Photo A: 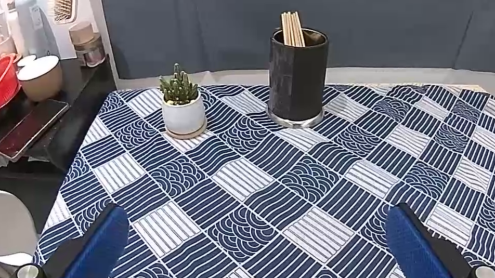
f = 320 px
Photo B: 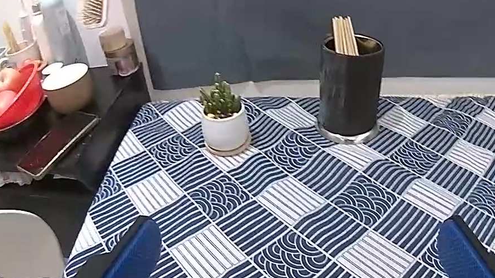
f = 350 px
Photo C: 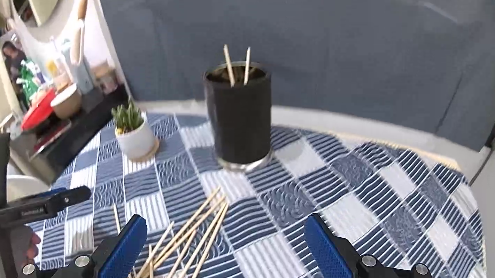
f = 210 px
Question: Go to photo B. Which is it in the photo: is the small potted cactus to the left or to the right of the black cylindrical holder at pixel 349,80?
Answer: left

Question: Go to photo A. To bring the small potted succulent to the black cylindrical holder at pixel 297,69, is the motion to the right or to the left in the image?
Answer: right

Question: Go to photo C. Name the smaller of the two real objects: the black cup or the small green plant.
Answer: the small green plant

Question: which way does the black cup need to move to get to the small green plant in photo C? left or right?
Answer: left

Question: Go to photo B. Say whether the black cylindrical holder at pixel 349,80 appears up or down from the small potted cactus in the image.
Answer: up

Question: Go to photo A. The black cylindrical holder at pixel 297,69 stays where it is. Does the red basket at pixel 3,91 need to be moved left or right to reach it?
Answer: right

